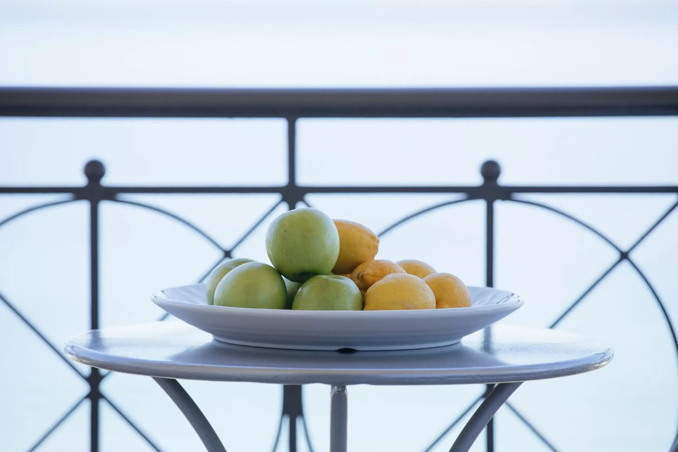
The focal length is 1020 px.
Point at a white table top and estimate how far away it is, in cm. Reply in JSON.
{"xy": [338, 369], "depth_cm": 95.3}
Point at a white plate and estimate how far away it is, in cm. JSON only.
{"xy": [337, 322], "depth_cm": 100.2}
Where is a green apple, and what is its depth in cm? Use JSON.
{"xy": [302, 244], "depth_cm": 109.5}
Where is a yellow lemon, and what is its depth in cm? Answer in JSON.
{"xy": [399, 293], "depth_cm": 106.3}
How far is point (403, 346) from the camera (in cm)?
106.7
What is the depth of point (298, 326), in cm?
101.0
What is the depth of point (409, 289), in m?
1.067
